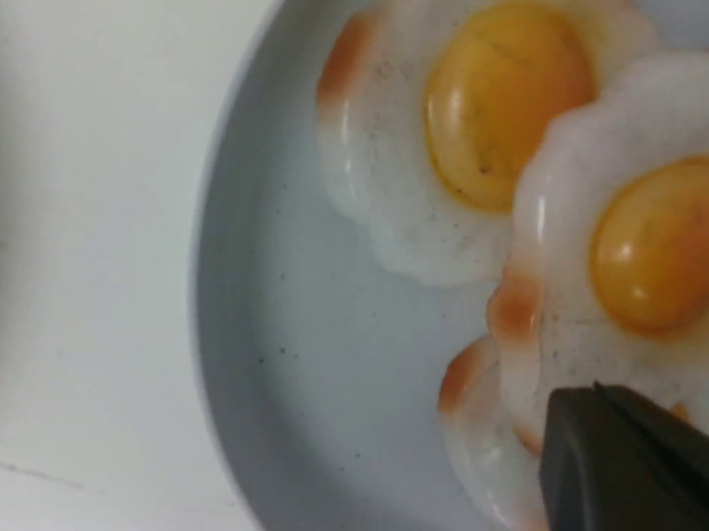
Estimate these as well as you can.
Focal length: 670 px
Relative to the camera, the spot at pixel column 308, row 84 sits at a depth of 12.8 centimetres.
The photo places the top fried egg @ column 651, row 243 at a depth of 13.7 centimetres.
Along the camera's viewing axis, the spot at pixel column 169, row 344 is 14.2 centimetres out.
